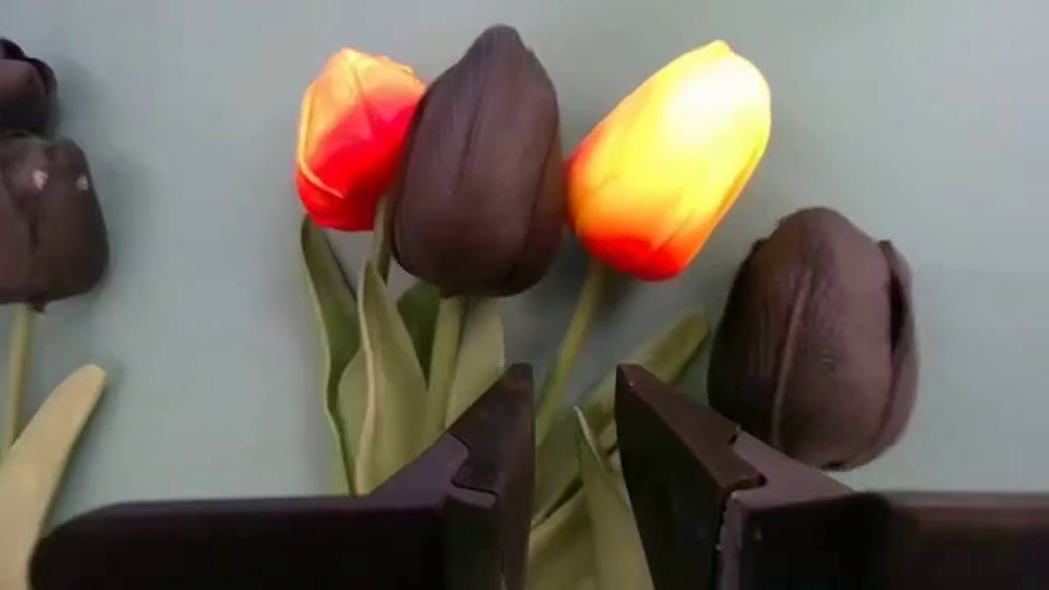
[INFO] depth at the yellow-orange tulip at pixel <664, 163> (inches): 4
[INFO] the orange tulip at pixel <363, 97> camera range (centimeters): 11
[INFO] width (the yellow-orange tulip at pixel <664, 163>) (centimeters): 3
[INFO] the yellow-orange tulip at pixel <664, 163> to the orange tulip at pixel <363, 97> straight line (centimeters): 6
